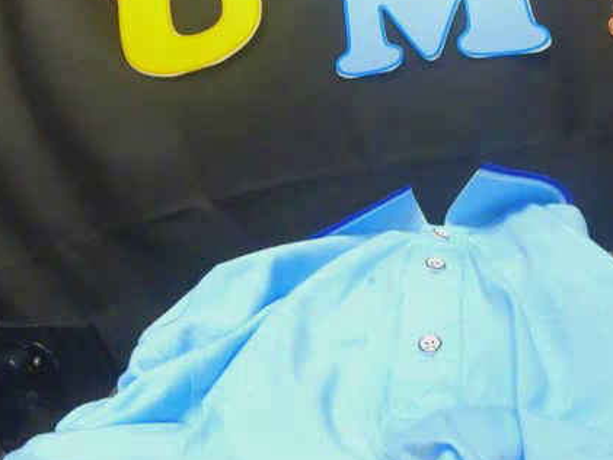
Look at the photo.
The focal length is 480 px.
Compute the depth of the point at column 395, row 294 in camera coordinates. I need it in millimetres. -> 220 millimetres.
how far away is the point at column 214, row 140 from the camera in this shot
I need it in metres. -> 0.836 metres.
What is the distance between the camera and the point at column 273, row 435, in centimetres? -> 16.4 centimetres.
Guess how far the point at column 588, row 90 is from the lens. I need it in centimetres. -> 67.6 centimetres.
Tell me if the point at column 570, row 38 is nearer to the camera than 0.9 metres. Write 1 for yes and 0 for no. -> 1
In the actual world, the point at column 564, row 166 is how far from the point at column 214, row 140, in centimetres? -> 61.0 centimetres.
